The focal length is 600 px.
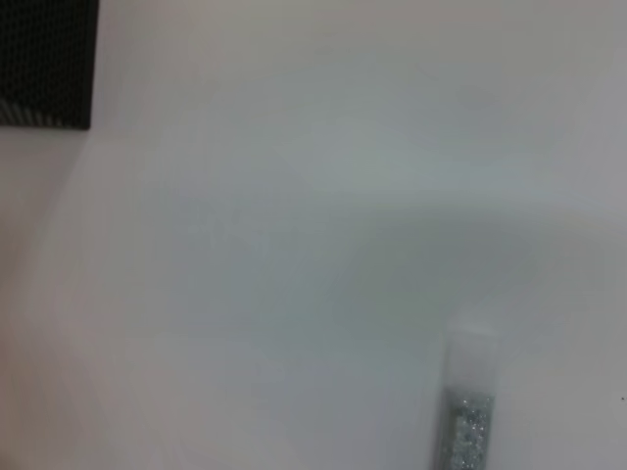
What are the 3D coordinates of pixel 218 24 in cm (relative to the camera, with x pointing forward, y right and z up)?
(19.5, -2.9, 6.9)

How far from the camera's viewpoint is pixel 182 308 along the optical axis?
19.5cm

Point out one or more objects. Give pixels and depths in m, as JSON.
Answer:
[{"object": "knife", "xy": [469, 417], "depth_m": 0.184}, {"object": "pen holder", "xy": [44, 64], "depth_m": 0.171}]

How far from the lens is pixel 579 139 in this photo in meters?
0.182

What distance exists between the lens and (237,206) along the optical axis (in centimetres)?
19.3

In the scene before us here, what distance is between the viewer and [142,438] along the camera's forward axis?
196 millimetres

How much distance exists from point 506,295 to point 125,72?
0.463 ft

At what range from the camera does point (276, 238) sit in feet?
0.629

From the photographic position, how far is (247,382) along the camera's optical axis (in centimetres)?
19.2

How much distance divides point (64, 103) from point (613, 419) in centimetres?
19.1

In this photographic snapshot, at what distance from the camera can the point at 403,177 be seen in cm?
18.8

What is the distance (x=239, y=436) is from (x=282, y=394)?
0.064ft

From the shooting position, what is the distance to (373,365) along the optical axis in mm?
188

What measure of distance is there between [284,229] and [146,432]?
80mm

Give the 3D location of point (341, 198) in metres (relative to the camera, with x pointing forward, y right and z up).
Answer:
(0.190, 0.011, 0.013)
